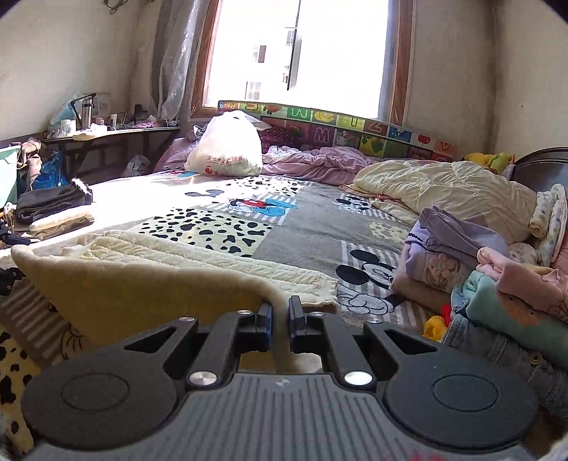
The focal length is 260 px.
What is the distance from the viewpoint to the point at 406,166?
1.028m

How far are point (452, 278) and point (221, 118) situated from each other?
1298 millimetres

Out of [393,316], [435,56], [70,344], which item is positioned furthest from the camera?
[435,56]

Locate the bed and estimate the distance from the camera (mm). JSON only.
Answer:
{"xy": [302, 227], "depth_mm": 680}

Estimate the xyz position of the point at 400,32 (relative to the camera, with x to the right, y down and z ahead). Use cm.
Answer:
(81.4, -140.5, 123.1)

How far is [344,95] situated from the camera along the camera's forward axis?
1598mm

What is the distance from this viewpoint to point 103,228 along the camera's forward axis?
20.65 inches

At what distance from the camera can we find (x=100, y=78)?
1430mm

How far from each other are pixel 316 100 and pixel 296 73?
0.816 ft

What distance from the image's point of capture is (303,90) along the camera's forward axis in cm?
163.7

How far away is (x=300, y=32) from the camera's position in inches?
57.36

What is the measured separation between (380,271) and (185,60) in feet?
6.367

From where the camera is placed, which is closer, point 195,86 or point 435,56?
point 435,56

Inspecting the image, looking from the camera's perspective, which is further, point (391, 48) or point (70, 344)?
point (391, 48)

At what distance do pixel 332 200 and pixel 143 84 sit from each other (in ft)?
6.375

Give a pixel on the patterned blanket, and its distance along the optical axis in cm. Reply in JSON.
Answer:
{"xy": [213, 227], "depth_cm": 59.7}

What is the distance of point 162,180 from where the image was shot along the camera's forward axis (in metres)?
1.003

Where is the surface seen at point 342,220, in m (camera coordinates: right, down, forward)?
(0.186, -0.056, 0.779)

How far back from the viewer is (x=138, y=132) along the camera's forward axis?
57.52 inches
